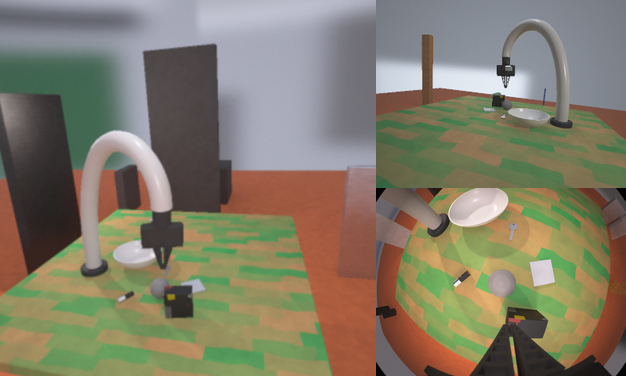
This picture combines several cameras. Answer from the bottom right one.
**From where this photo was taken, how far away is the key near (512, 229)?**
About 21.1 cm

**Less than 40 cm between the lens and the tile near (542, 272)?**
Yes

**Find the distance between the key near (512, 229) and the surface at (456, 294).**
About 22.4 cm

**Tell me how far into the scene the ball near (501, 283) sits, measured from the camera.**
About 15.8 cm

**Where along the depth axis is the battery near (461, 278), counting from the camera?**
About 20.6 cm

